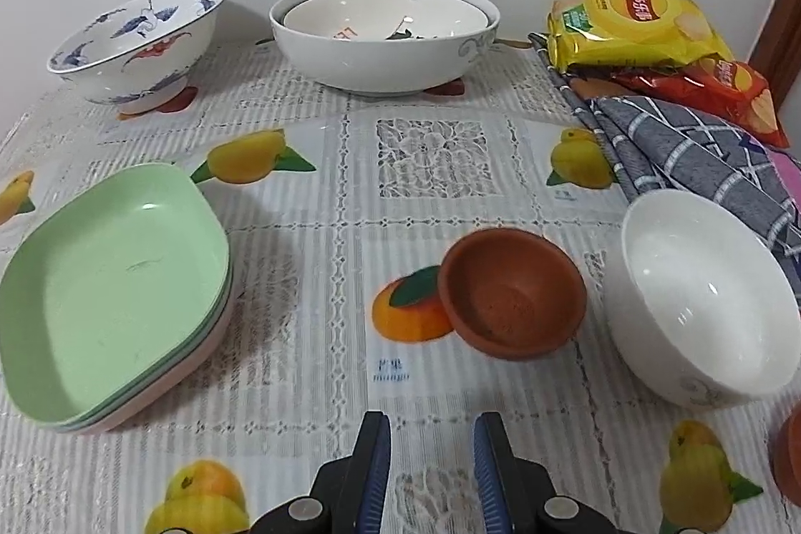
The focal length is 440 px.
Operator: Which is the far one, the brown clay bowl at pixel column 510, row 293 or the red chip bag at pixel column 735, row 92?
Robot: My answer is the red chip bag.
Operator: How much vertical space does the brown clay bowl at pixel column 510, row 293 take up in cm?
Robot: I'd say 2.9 centimetres.
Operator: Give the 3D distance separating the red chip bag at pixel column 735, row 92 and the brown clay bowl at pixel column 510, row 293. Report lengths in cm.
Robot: Around 36.1 centimetres.
